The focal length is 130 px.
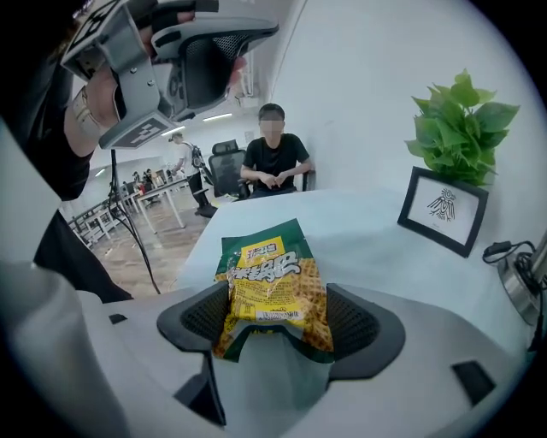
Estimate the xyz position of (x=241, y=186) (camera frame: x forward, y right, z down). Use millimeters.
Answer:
(1169, -315, -315)

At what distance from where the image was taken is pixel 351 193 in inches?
13.63

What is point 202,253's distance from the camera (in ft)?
0.625

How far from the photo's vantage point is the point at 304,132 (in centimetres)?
106.3

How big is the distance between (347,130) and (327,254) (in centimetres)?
70.0

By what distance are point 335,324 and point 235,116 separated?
5.618 m

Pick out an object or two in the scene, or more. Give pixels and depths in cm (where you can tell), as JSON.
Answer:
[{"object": "table", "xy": [359, 231], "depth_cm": 19.3}, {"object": "yellow-green snack packet", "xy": [269, 281]}]

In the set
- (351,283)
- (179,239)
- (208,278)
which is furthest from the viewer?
(179,239)

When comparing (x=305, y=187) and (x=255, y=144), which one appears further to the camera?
(x=305, y=187)

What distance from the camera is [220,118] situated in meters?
3.706

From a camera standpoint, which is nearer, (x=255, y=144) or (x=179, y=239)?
(x=255, y=144)

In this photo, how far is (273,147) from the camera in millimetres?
900

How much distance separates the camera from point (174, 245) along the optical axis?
1.562m

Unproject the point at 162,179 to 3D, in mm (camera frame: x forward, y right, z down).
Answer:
(1868, -2057, -757)

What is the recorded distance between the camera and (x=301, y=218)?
252 millimetres

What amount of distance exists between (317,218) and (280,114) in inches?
33.66

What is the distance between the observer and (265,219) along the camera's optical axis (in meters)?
0.264

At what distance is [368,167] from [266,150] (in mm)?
722
